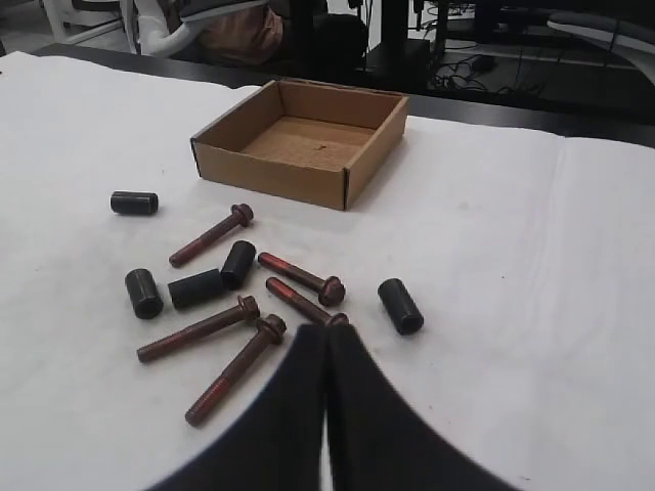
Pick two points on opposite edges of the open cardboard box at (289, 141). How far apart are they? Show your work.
Real size ≈ 17.3 cm
Endpoints: (202, 129), (389, 155)
Size in the image = sqrt((389 - 202)^2 + (155 - 129)^2) = 189 px
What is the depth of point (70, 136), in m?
0.548
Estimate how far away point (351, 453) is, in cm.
6.9
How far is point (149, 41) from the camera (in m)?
1.515
